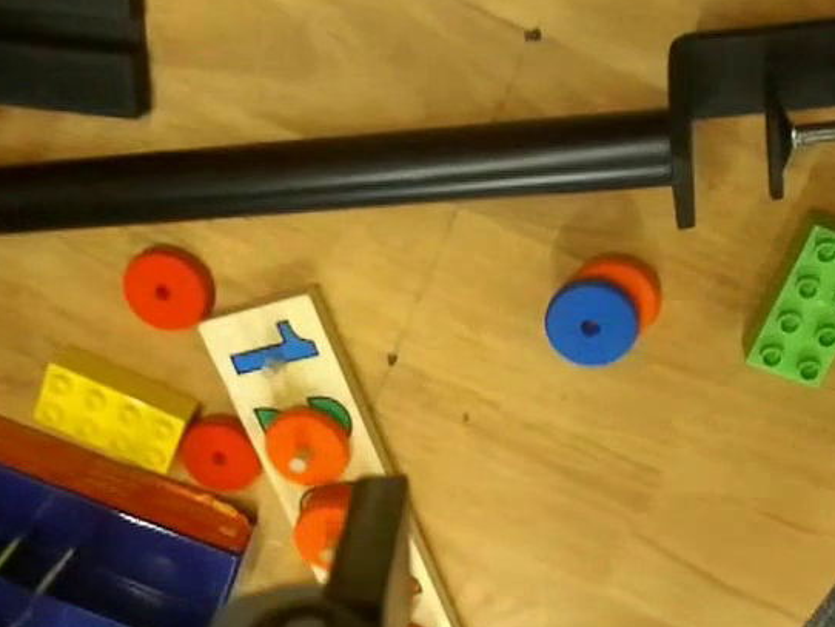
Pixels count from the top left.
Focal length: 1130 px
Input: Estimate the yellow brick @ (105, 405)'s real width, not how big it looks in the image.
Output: My estimate is 38 millimeters.
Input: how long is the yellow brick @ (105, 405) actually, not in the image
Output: Somewhere around 65 millimeters.
